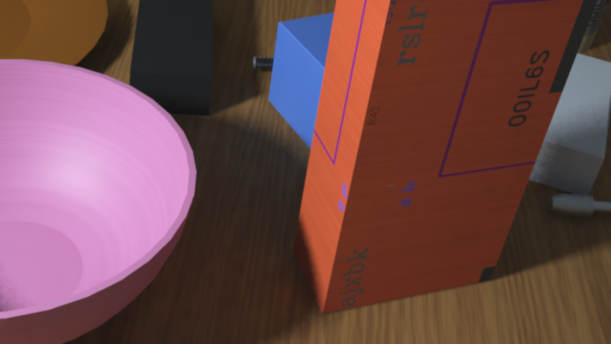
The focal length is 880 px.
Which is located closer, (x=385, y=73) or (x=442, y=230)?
(x=385, y=73)

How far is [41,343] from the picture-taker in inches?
12.75

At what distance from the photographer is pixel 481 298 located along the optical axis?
42.5 centimetres

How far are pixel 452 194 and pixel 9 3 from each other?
338 mm

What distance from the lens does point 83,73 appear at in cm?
41.6

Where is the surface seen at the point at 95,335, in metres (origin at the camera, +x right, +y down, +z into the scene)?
(-0.090, 0.070, 0.378)

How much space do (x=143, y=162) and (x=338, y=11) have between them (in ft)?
0.419

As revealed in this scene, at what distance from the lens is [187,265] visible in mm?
417

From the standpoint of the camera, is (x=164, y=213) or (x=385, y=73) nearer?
(x=385, y=73)

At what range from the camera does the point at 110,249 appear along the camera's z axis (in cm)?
40.7

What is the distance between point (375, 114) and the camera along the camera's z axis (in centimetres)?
33.3

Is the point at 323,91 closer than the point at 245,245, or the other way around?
the point at 323,91

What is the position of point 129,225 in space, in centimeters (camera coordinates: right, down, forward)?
(-8.2, 2.5, 40.9)

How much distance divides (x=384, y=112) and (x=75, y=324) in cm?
13.9

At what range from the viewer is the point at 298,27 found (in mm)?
492

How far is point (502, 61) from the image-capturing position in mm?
339

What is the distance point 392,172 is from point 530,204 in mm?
157

